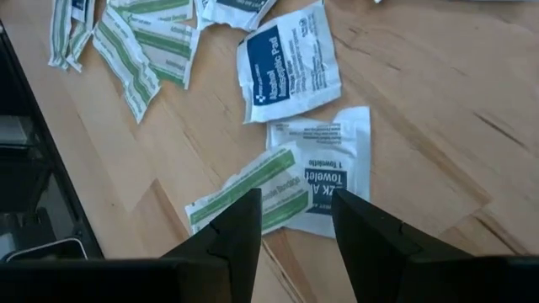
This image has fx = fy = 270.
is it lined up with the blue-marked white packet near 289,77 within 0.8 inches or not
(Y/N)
N
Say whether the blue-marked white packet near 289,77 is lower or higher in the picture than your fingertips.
The blue-marked white packet near 289,77 is higher in the picture.
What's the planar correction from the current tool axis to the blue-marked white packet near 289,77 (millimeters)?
The gripper should go 4 millimeters left and 43 millimeters up.
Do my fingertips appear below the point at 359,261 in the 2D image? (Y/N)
N.
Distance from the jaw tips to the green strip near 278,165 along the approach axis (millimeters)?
About 26 millimeters along the axis.
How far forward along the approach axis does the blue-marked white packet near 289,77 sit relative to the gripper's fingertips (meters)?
That'd be 0.04 meters.
